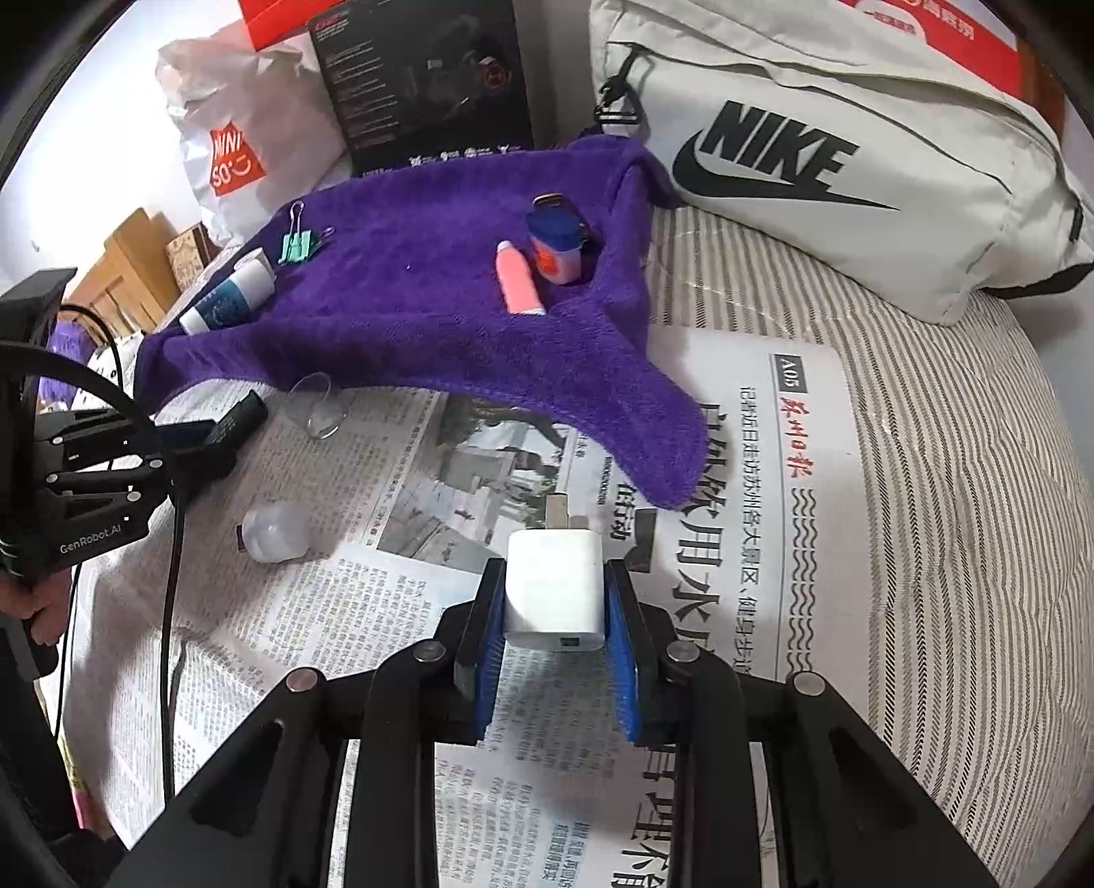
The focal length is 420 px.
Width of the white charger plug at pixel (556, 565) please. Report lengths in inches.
1.0 inches
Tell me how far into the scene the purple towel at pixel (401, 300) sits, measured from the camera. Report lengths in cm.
21.1 centimeters
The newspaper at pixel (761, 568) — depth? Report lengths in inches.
4.7 inches
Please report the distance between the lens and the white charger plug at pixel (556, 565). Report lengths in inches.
4.1 inches
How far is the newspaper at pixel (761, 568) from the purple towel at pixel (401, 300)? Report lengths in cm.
21.7 centimeters
